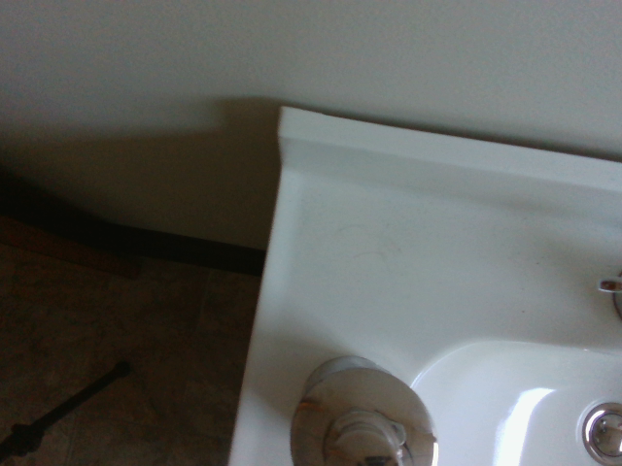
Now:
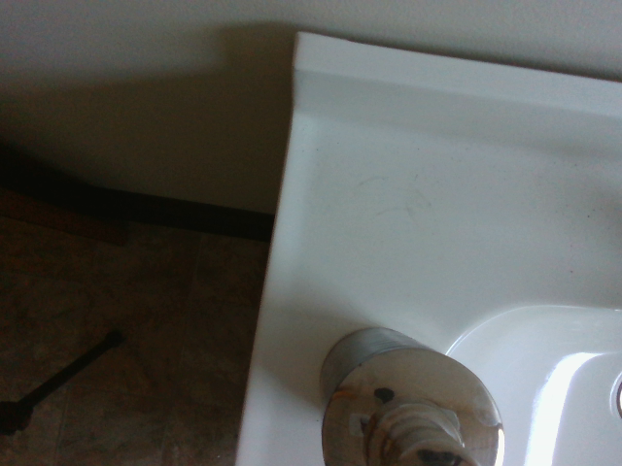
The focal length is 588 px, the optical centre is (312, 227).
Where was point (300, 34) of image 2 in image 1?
[283, 108]
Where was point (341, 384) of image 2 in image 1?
[306, 397]
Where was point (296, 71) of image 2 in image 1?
[281, 137]
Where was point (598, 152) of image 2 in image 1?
[544, 208]
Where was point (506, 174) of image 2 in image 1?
[466, 225]
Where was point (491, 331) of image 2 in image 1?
[452, 362]
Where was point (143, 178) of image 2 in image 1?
[155, 216]
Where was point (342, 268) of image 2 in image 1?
[323, 304]
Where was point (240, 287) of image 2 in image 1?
[244, 321]
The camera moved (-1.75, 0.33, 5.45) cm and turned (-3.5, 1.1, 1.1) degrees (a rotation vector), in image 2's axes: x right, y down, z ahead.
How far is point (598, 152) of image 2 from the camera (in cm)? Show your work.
Match in image 1: (544, 208)
Lens distortion: small
Without the rotation = (544, 208) rotated by (3.5, -1.1, -1.1) degrees = (531, 168)
Parallax in x = 531 - 598 = -67 px
Pixels from centre = 531 - 312 = 219 px
Depth = (focal length * move right - pixels from centre * move ahead) / parallax = (588 * (-1.75) - 219 * 5.45) / (-67) = (-1029 - 1193.55) / (-67) = -2222.55 / (-67) = 33.2 cm
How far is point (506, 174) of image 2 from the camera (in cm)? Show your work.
Match in image 1: (466, 225)
Lens distortion: small
Without the rotation = (466, 225) rotated by (3.5, -1.1, -1.1) degrees = (454, 186)
Parallax in x = 454 - 506 = -52 px
Pixels from centre = 454 - 312 = 142 px
Depth = (focal length * move right - pixels from centre * move ahead) / parallax = (588 * (-1.75) - 142 * 5.45) / (-52) = (-1029 - 773.9) / (-52) = -1802.9 / (-52) = 34.7 cm
